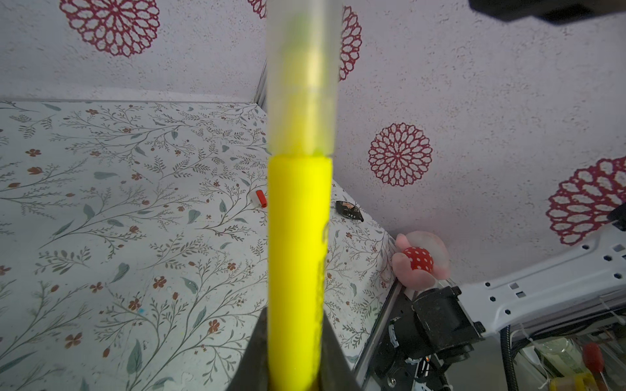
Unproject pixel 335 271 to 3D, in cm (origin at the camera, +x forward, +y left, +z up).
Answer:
(46.2, -8.6, -15.5)

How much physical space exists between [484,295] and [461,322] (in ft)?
0.158

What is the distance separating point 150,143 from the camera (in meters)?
0.473

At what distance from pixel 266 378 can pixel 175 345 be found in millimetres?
285

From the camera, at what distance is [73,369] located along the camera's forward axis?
22.6 cm

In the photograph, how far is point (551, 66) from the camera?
1.373 ft

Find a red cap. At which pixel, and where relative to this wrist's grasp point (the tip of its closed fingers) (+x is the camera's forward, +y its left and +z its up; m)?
(261, 199), offset (0.397, 0.074, 0.038)

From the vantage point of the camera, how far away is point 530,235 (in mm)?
499

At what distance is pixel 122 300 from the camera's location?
0.920 ft

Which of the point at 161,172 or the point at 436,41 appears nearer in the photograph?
the point at 161,172

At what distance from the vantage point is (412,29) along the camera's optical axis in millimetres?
534

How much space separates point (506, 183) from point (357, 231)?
0.351 m

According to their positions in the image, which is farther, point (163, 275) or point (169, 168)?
point (169, 168)

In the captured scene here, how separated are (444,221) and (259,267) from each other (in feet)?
1.698

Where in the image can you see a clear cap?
(303, 85)

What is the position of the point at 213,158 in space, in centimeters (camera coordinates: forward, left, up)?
(52.9, 19.6, 7.8)

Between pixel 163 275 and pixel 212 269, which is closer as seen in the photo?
pixel 163 275

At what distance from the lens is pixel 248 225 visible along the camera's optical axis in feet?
1.456

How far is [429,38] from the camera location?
0.519 metres
